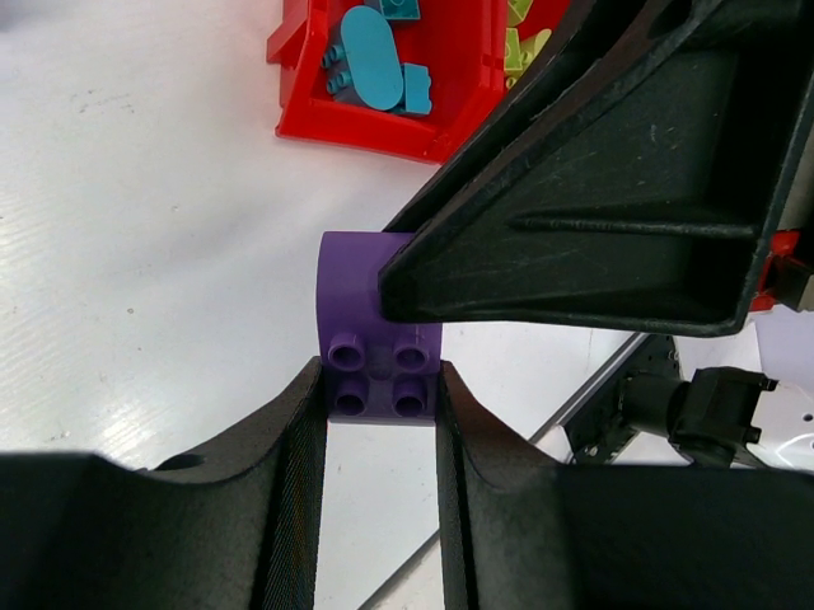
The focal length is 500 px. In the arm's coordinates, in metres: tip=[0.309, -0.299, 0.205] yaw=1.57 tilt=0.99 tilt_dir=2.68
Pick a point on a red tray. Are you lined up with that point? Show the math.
Red tray: at (363, 127)
Where the gripper would land if it went straight down: (385, 367)
Offset right in the image ≈ 0.073 m (as if seen from straight overhead; perspective puts the point's pixel left of the landing spot)
Offset up in the image ≈ 0.125 m
Image right, in the arm's axes = (cos(yaw), sin(yaw)) = (cos(1.57), sin(1.57)) = (0.001, 1.000)
Image up, in the arm's axes = (-sin(yaw), cos(yaw)) = (-1.000, 0.001)
Move = offset right * image right + offset up * image up = 0.073 * (0.001, 1.000) + 0.125 * (-1.000, 0.001) = (-0.125, 0.073) m
Goal = tip + move = (0.309, -0.299) + (-0.125, 0.073) = (0.184, -0.226) m
Distance to move = sqrt((-0.125)^2 + 0.073^2) = 0.145 m
Lined up (within 0.02 m)? 0.145 >= 0.02, so no
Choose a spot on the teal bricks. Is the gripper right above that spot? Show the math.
Teal bricks: at (369, 51)
Where the gripper would land if it went straight down: (385, 367)
Offset right in the image ≈ 0.077 m (as if seen from straight overhead; perspective puts the point's pixel left of the landing spot)
Offset up in the image ≈ 0.174 m
Image right, in the arm's axes = (cos(yaw), sin(yaw)) = (cos(1.57), sin(1.57)) = (0.001, 1.000)
Image up, in the arm's axes = (-sin(yaw), cos(yaw)) = (-1.000, 0.001)
Move = offset right * image right + offset up * image up = 0.077 * (0.001, 1.000) + 0.174 * (-1.000, 0.001) = (-0.174, 0.077) m
Goal = tip + move = (0.309, -0.299) + (-0.174, 0.077) = (0.135, -0.222) m
Distance to move = sqrt((-0.174)^2 + 0.077^2) = 0.190 m
Lined up (within 0.02 m)? 0.190 >= 0.02, so no
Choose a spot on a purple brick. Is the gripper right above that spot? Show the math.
Purple brick: at (351, 305)
Where the gripper would land if it went straight down: (385, 367)
Offset right in the image ≈ -0.020 m
Offset up in the image ≈ 0.019 m
Image right, in the arm's axes = (cos(yaw), sin(yaw)) = (cos(1.57), sin(1.57)) = (0.001, 1.000)
Image up, in the arm's axes = (-sin(yaw), cos(yaw)) = (-1.000, 0.001)
Move = offset right * image right + offset up * image up = -0.020 * (0.001, 1.000) + 0.019 * (-1.000, 0.001) = (-0.019, -0.020) m
Goal = tip + move = (0.309, -0.299) + (-0.019, -0.020) = (0.290, -0.319) m
Distance to move = sqrt((-0.019)^2 + (-0.020)^2) = 0.028 m
Lined up (within 0.02 m)? 0.028 >= 0.02, so no
